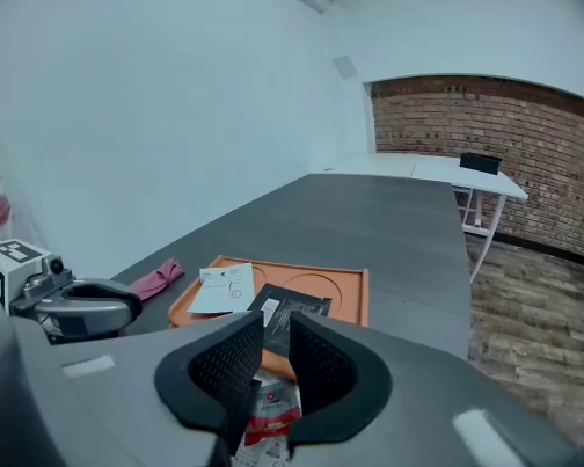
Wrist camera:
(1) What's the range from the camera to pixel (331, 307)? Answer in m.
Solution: 0.183
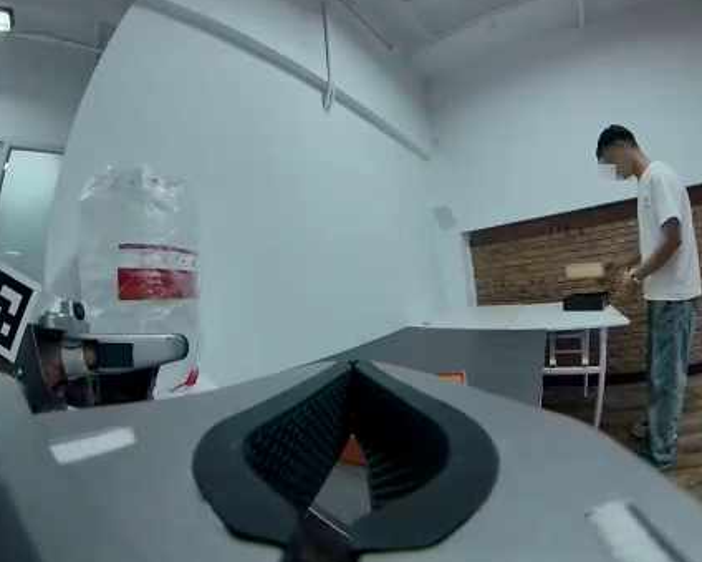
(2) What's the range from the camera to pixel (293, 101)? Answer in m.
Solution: 0.955
